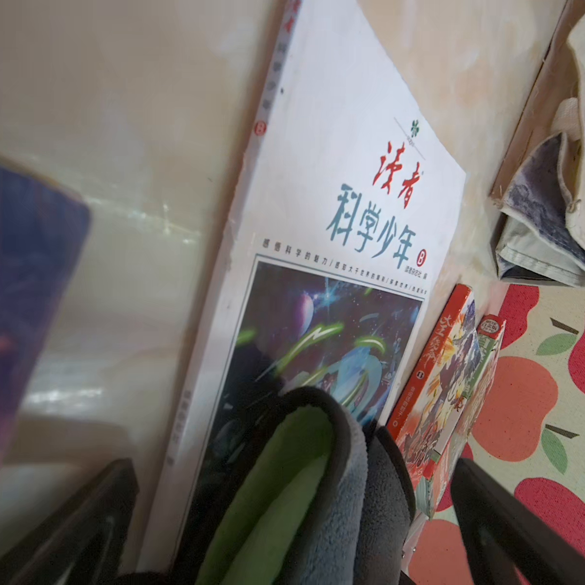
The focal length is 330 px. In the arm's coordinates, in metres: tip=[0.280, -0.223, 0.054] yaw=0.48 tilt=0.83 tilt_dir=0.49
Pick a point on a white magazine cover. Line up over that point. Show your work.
White magazine cover: at (343, 218)
Where the gripper would land: (214, 401)
Error right in the picture ≈ 0.071 m
Error up in the picture ≈ 0.048 m
Picture right, in the arm's axes = (cos(yaw), sin(yaw)) = (cos(0.48), sin(0.48)) = (0.887, 0.462)
Picture up, in the arm's axes = (-sin(yaw), cos(yaw)) = (-0.462, 0.887)
Move = error right * picture right + error up * picture up = 0.071 * (0.887, 0.462) + 0.048 * (-0.462, 0.887) = (0.041, 0.075) m
Goal = tip + move = (0.280, -0.223) + (0.041, 0.075) = (0.321, -0.148) m
Distance to move = sqrt(0.041^2 + 0.075^2) = 0.085 m
Lined up before moving (within 0.02 m)? 0.085 >= 0.02, so no
